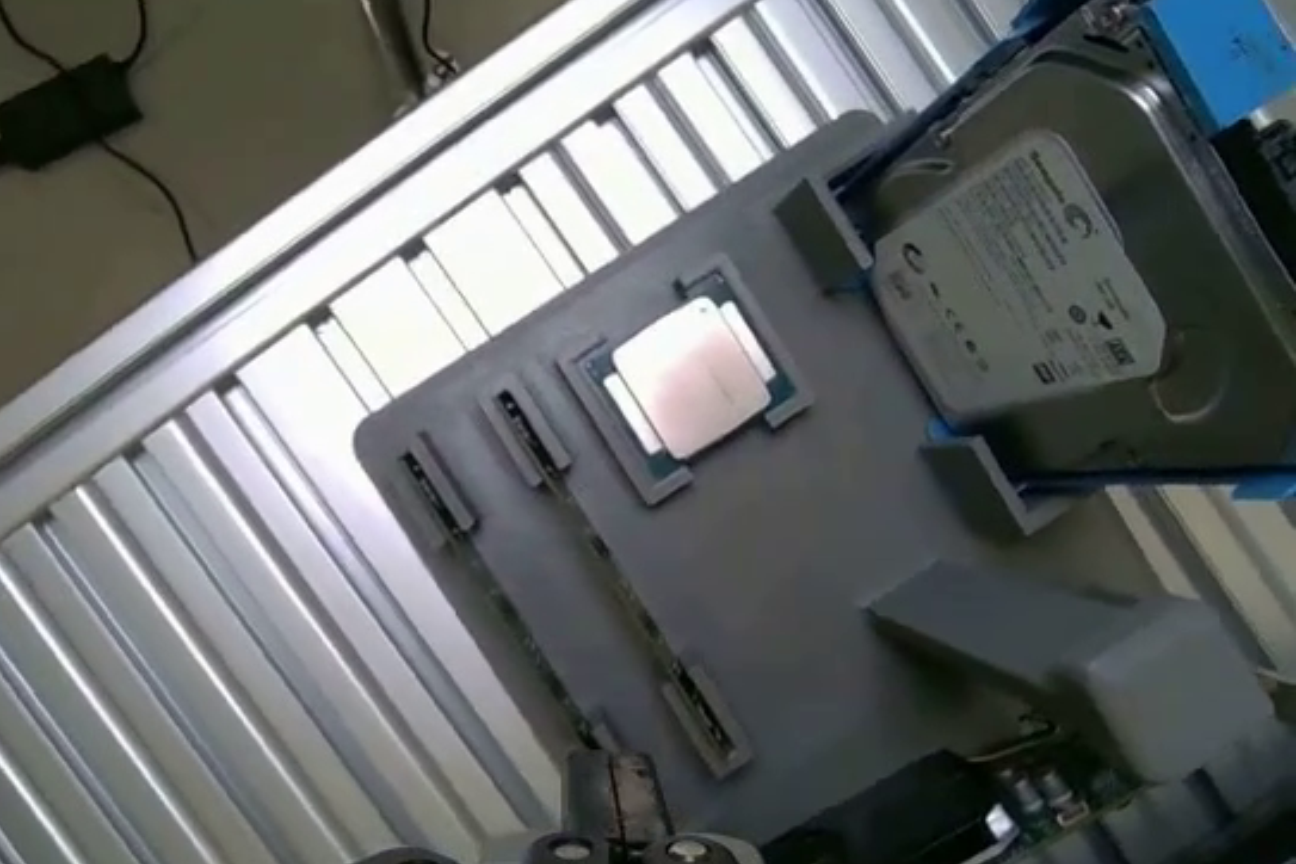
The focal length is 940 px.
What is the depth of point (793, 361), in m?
0.313
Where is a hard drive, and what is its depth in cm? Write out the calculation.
Position in the image: (1082, 285)
Edges: (987, 81), (1170, 472)
Size in the image = sqrt((1170 - 987)^2 + (472 - 81)^2) = 432 px
Real size: about 10.1 cm
Distance from the camera = focal length * real size / size in the image = 940 * 10.1 / 432 = 22.0 cm
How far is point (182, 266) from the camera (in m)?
1.144
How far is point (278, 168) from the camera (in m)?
1.133
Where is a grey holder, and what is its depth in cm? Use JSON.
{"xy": [1144, 679], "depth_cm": 17.9}
